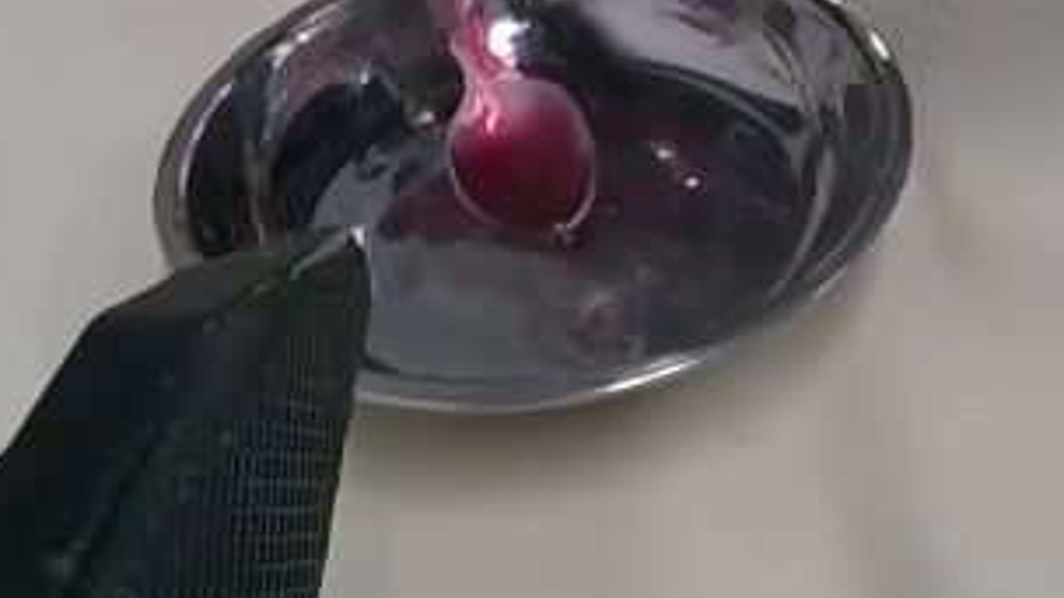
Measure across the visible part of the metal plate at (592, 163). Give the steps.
True size ≈ 13.5 cm
Opposite edges: (161, 244), (908, 104)
Size in pixels = √((908 - 161)² + (244 - 104)²) = 760 px
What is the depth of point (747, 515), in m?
0.216
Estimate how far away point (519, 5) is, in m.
0.295
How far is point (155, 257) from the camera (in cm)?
26.9
